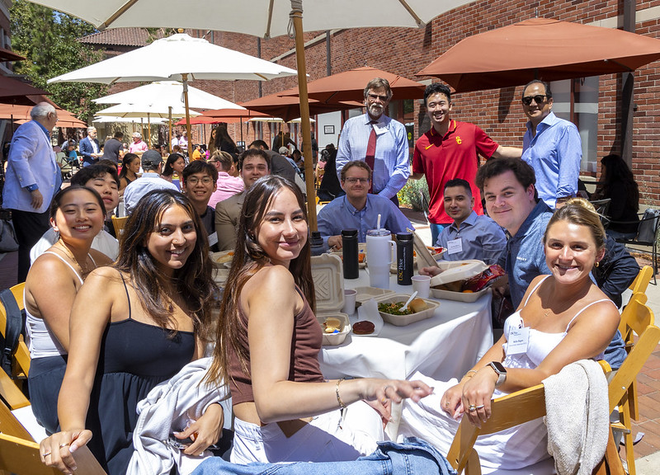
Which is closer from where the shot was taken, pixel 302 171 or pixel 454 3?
pixel 454 3

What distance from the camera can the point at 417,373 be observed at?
7.67 ft

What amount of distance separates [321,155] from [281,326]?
14903 mm

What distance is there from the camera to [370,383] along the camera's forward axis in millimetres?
1253

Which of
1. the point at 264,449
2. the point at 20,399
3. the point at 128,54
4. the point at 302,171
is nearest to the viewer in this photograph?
the point at 264,449

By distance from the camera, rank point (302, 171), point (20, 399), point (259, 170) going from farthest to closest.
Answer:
point (302, 171)
point (259, 170)
point (20, 399)

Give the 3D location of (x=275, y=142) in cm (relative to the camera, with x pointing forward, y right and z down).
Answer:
(1498, -153, -269)

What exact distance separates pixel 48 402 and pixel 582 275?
2.18 meters

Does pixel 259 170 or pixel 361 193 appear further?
pixel 259 170

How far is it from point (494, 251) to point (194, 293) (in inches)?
95.7

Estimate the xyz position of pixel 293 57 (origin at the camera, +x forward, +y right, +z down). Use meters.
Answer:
(23.55, -1.63, -8.00)

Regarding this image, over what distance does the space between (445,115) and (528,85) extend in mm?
777

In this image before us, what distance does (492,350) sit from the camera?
2412 millimetres

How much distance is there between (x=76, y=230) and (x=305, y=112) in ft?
6.02

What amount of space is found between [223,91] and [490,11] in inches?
1091

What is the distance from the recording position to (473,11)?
11.0 m

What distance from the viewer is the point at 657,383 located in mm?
3686

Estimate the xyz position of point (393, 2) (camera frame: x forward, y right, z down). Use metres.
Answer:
(4.31, 0.52, -1.91)

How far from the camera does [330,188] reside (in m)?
10.9

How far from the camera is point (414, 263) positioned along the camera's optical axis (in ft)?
11.1

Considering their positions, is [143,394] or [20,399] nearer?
[143,394]

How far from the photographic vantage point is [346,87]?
8727 millimetres

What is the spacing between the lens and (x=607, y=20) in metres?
8.03
